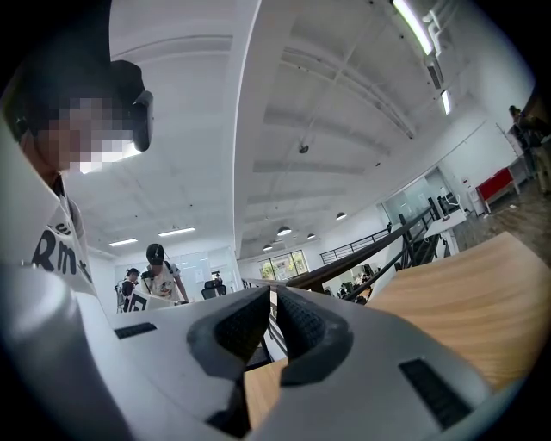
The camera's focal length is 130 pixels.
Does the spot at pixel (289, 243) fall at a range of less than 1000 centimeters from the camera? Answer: Yes
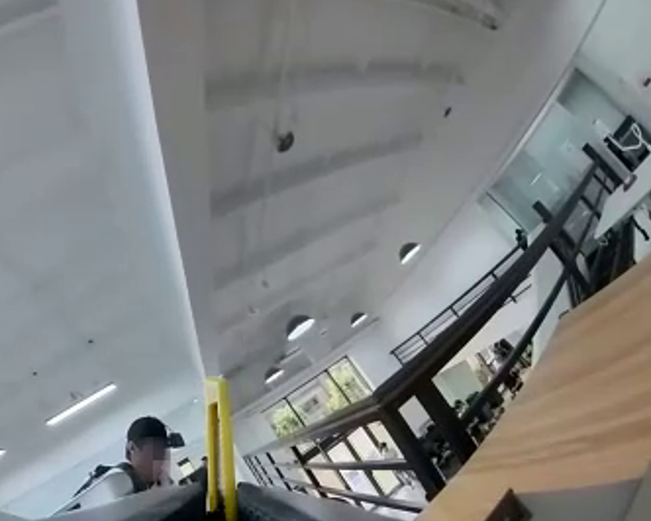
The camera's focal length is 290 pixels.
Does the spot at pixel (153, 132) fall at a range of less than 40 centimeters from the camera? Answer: No
